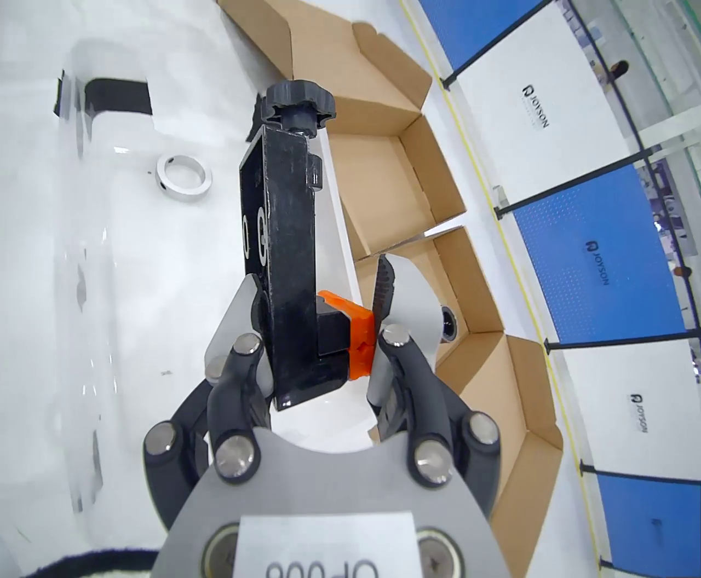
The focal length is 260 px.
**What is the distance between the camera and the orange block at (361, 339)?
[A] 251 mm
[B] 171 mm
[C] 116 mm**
C

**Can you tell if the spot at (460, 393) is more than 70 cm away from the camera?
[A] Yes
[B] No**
B

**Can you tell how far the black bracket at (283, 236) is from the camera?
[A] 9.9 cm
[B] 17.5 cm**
A

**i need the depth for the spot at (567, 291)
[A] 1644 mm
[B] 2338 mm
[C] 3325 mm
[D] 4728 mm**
B

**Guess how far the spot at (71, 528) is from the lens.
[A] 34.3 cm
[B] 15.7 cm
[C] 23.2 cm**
B

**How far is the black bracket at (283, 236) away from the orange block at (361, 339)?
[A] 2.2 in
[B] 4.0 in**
A

